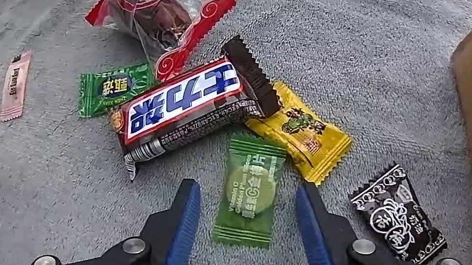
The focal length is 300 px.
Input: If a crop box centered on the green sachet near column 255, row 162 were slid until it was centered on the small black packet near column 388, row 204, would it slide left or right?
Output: right
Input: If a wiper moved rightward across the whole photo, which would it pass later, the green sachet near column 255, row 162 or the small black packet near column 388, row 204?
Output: the small black packet
